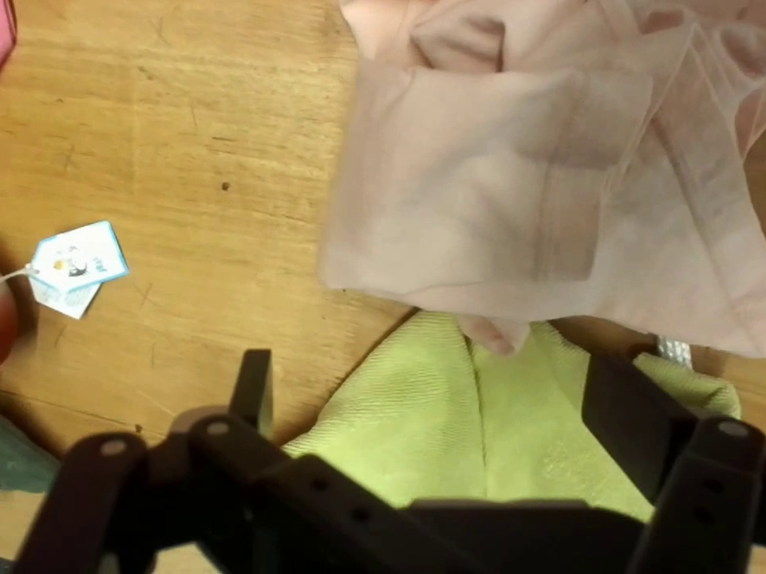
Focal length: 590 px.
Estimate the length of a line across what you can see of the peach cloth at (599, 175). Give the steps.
Real span ≈ 14.7 cm
Endpoints: (340, 172), (745, 177)
Apparent span = sqrt((745 - 340)^2 + (177 - 172)^2) = 405 px
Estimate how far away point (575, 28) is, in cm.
19.9
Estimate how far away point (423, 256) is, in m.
0.228
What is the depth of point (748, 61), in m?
0.183
